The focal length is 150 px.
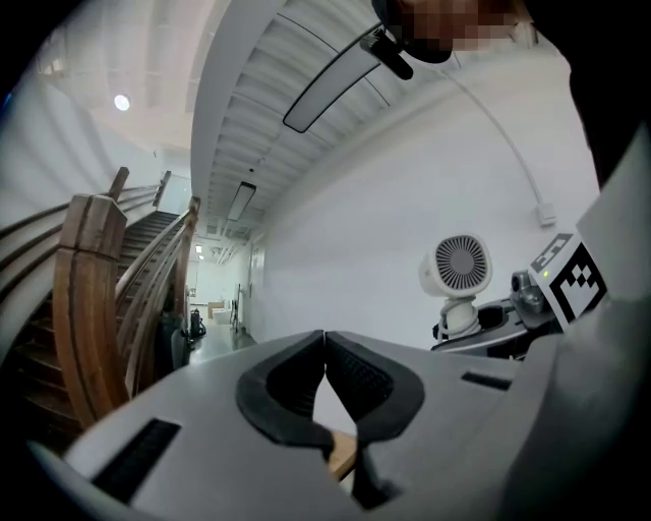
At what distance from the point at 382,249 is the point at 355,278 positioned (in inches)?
11.32

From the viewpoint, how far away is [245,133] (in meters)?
1.277

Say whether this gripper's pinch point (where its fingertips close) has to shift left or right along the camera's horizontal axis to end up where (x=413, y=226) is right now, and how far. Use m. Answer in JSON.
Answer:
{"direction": "right", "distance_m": 0.517}

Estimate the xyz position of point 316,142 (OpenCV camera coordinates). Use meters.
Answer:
(-0.097, -1.355, 1.524)

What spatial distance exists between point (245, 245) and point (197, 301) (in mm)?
2098

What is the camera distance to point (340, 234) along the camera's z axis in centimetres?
129.1

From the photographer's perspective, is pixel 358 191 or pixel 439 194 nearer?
pixel 439 194

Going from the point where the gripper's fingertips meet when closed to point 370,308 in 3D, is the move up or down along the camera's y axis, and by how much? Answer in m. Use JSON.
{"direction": "down", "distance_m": 0.271}

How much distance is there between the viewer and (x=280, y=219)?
2372 millimetres

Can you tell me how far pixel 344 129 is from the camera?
1341 mm

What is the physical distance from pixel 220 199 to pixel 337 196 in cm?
238.2

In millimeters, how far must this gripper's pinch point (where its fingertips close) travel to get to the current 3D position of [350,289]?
1039

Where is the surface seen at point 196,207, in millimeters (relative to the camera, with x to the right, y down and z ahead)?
(-2012, -827, 1921)

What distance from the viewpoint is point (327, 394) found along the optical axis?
3.590 ft

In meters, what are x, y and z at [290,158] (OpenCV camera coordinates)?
(-0.448, -1.308, 1.738)

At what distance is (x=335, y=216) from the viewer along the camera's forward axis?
1378mm

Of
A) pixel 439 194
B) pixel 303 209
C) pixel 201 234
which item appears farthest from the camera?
pixel 201 234

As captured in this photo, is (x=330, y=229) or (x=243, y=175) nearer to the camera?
(x=330, y=229)

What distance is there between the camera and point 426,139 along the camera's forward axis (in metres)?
0.778

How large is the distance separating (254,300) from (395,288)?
108.34 inches

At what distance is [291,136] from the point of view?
1415 mm

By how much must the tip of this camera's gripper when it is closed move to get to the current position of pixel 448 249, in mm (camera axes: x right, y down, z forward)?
(126, -64, 31)

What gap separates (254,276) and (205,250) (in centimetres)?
214.1

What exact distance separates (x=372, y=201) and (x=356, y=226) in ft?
0.731

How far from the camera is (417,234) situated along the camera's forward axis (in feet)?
2.635

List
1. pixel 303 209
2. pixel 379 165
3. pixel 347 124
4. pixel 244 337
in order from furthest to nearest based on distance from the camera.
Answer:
pixel 244 337 → pixel 303 209 → pixel 347 124 → pixel 379 165
